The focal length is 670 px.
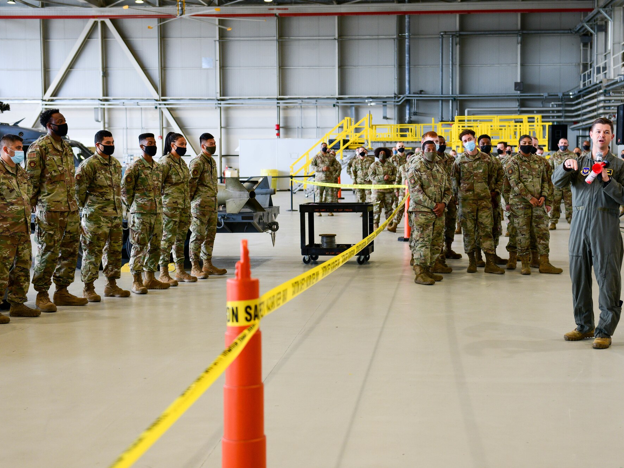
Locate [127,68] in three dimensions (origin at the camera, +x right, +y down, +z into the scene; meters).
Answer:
(-8.16, -7.32, 29.55)

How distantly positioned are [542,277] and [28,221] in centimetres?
582

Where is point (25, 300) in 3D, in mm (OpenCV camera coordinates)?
(-2656, 611, 6163)

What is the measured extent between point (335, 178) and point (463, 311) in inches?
455

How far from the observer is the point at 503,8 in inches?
1066

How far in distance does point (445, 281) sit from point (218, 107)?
23483mm

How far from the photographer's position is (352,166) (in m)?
16.8

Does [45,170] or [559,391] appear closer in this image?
[559,391]

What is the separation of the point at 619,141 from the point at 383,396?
39.8ft

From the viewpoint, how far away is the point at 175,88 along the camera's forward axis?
97.9ft

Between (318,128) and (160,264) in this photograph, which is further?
(318,128)

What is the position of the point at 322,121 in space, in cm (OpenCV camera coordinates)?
(49, -503, 2993)

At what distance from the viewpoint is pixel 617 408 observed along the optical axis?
3.66 meters

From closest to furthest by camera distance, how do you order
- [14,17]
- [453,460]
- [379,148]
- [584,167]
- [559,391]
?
[453,460], [559,391], [584,167], [379,148], [14,17]

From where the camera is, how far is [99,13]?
27979 mm

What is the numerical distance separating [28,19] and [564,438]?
31.0 metres

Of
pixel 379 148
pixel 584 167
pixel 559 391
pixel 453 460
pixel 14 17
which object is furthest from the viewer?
pixel 14 17

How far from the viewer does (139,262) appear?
7.32 metres

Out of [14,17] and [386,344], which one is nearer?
[386,344]

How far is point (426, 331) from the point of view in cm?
545

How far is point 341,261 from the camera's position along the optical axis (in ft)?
15.7

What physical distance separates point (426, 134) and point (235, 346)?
6.19m

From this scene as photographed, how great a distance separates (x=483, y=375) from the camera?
168 inches
